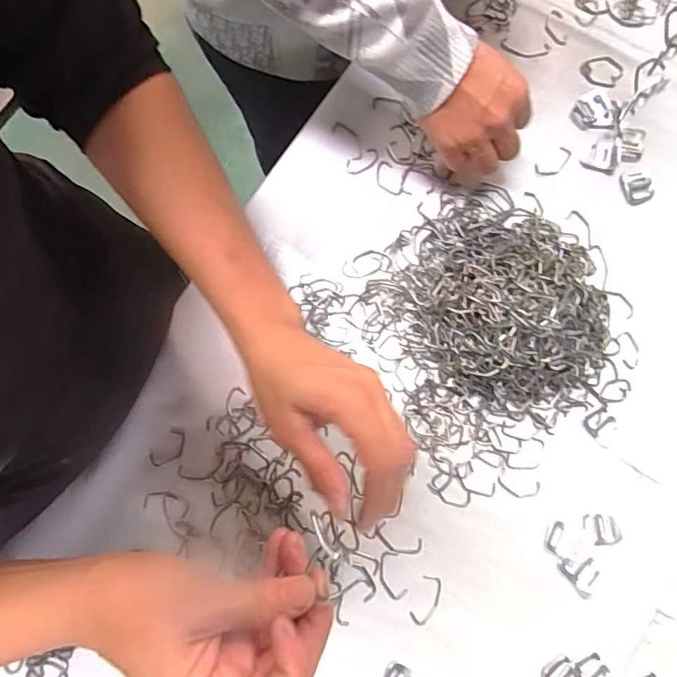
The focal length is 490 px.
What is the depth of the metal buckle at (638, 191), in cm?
46.3
